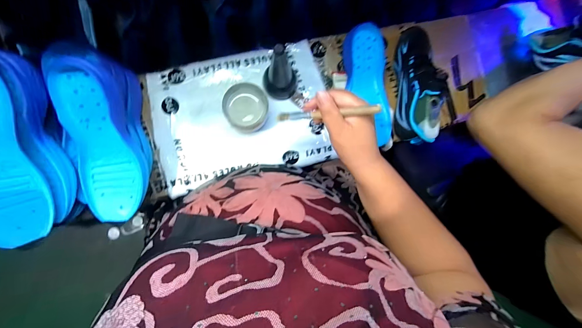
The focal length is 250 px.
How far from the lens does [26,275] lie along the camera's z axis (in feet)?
2.960

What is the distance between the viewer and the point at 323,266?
22.5cm

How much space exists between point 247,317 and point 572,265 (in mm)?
481

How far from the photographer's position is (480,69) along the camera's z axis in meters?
0.583

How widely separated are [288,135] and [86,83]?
1.070ft

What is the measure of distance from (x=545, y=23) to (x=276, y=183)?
763mm

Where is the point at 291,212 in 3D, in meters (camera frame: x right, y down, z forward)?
(0.000, 0.063, 0.327)

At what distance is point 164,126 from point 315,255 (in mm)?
393

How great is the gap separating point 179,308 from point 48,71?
36.9 cm

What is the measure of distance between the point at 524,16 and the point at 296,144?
629 mm

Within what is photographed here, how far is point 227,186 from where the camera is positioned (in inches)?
14.44

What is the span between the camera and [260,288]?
204 mm

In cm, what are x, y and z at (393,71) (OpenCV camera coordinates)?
(22.5, -20.2, 54.7)

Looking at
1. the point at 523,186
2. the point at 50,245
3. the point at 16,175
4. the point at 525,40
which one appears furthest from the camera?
the point at 50,245

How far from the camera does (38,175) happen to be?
358mm

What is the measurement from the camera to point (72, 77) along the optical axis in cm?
34.8

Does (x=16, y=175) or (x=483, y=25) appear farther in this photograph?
(x=483, y=25)

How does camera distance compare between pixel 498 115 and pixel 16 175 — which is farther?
pixel 498 115

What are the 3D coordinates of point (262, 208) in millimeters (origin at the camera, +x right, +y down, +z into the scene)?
(-37, 58, 325)

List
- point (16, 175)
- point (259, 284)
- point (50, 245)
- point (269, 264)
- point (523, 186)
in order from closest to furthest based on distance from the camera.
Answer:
point (259, 284)
point (269, 264)
point (16, 175)
point (523, 186)
point (50, 245)

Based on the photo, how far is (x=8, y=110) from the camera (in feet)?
1.061

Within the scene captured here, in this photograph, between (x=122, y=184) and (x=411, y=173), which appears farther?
(x=411, y=173)

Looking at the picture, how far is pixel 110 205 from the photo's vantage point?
41.5 cm
